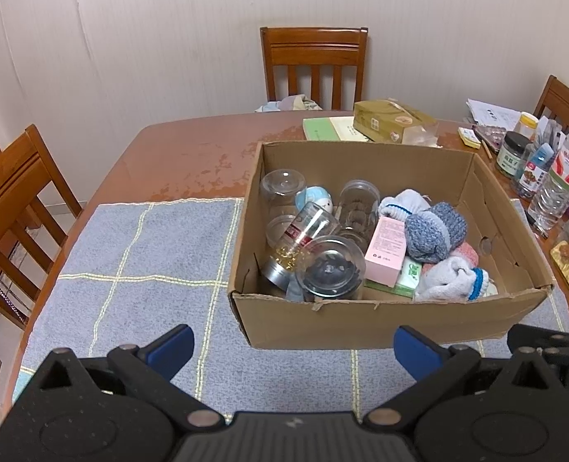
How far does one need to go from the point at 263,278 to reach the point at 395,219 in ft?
0.561

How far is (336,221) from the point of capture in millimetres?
341

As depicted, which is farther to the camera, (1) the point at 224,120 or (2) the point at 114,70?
(2) the point at 114,70

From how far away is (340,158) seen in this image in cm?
37.0

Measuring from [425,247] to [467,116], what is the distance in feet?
3.737

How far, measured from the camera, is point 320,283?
21.2cm

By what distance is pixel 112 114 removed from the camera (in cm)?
120.7

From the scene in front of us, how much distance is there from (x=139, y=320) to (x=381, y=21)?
119.5 centimetres

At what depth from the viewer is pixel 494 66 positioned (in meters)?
0.941

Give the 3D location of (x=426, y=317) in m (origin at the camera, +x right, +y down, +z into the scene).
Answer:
(0.112, 0.067, 0.218)

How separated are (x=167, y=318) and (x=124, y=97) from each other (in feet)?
4.055

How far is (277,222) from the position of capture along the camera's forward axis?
34.3 centimetres

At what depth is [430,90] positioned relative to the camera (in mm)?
1093

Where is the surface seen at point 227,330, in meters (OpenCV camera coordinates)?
(-0.061, 0.104, 0.309)

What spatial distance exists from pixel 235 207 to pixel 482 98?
1.266 metres

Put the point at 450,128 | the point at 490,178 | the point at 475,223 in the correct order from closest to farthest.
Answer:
the point at 490,178
the point at 475,223
the point at 450,128

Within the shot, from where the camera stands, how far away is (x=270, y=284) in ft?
1.094

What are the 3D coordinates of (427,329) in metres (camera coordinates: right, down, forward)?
(0.124, 0.085, 0.238)

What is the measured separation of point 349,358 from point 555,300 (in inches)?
12.22

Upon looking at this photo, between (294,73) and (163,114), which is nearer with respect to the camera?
(294,73)

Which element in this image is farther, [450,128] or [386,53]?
[386,53]

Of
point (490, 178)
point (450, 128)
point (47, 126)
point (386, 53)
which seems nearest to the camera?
point (490, 178)

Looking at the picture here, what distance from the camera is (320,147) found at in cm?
36.1
